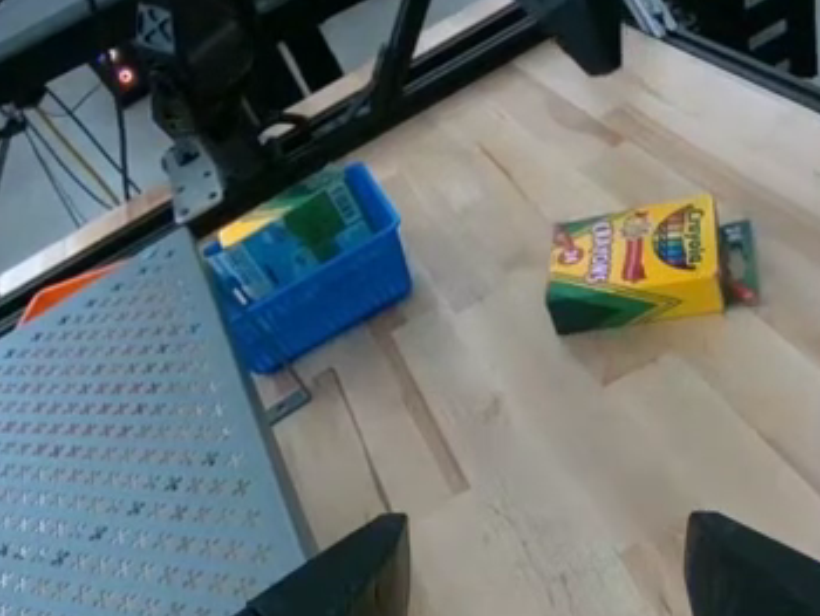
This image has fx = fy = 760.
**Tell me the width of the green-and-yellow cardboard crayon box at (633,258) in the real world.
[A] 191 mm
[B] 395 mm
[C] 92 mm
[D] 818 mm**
C

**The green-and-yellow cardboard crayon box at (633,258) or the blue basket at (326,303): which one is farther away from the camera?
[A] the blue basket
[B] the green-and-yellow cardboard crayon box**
A

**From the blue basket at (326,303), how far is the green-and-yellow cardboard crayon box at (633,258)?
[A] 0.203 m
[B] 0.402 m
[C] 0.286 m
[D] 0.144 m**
A

